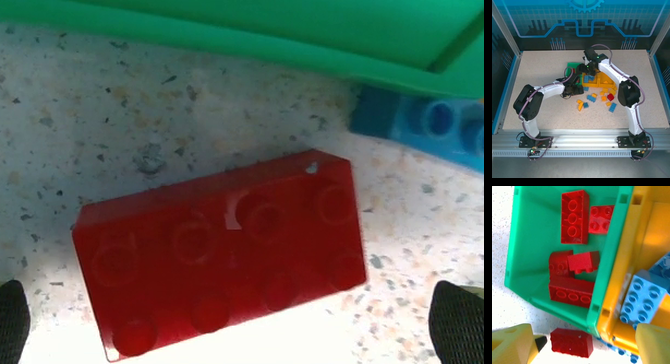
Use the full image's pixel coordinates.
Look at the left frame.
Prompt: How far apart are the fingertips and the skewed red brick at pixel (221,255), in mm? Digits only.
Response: 12

